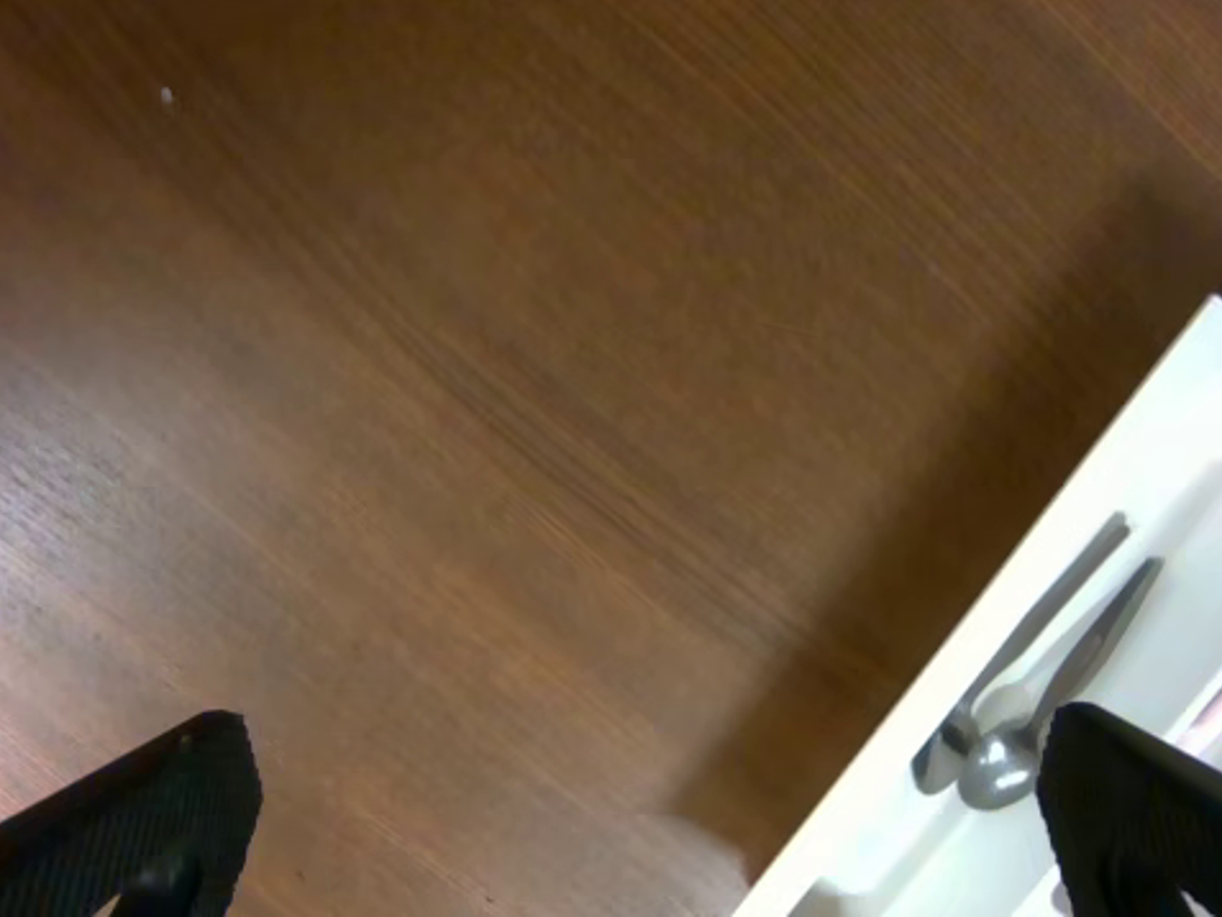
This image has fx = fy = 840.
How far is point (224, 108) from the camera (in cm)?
33.8
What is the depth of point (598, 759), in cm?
37.0
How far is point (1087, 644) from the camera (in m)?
0.348
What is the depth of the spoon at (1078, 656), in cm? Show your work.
True size ≈ 12.4 cm
Edges: (977, 808), (1138, 567)
Apparent size = √((1138 - 977)² + (808 - 567)²) = 290 px
Distance = focal length · true size / apparent size = 840 · 12.4 / 290 = 35.9 cm
